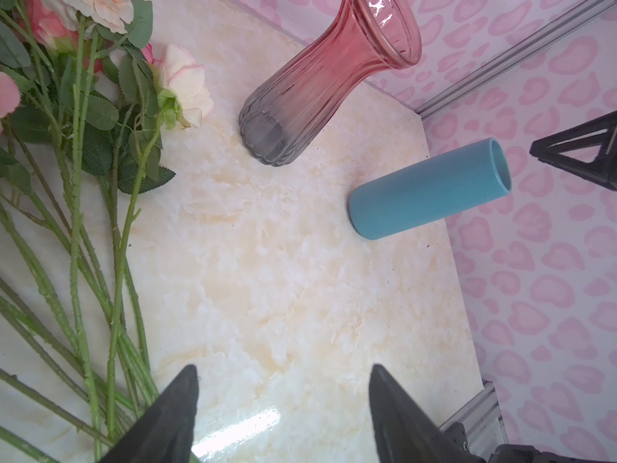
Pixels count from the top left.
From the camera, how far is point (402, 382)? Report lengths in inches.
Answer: 18.8 inches
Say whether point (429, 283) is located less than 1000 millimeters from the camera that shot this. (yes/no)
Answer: yes
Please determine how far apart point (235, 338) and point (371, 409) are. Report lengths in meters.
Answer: 0.236 meters
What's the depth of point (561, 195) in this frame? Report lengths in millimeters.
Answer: 644 millimeters
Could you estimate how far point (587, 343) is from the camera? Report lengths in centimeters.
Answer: 61.0 centimeters
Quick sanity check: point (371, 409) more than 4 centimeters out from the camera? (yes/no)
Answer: yes
